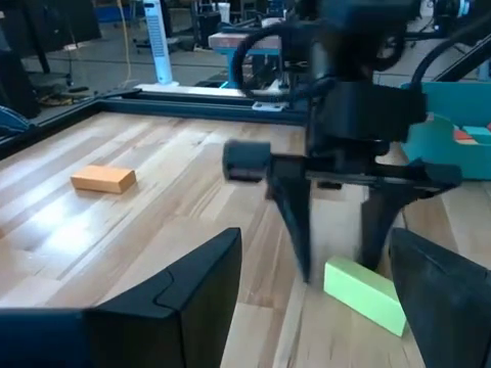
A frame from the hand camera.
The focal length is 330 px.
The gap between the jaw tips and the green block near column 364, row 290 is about 123 mm.
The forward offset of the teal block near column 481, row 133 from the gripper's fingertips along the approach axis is 316 mm.
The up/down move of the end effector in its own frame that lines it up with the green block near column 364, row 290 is 82 mm down.
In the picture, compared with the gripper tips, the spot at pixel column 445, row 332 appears lower.
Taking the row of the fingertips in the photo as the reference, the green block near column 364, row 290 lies below it.
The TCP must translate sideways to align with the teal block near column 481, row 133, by 230 mm to the right.
